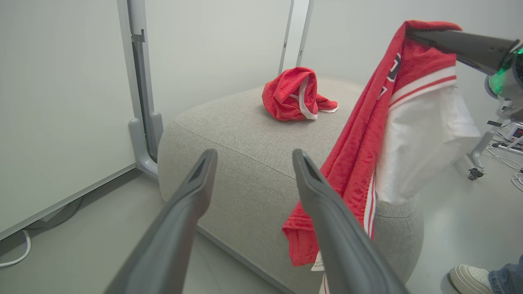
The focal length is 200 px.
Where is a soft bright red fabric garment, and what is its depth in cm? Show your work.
Pixel: (280, 95)
Edges: (279, 75), (310, 119)
Apparent span = sqrt((310 - 279)**2 + (119 - 75)**2) = 54 px
Real span ~ 11.1 cm
Depth = focal length * real span / apparent span = 200 * 11.1 / 54 = 41.1 cm
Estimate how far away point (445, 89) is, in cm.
16.8
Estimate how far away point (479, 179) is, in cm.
111.2
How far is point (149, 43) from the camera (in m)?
0.597
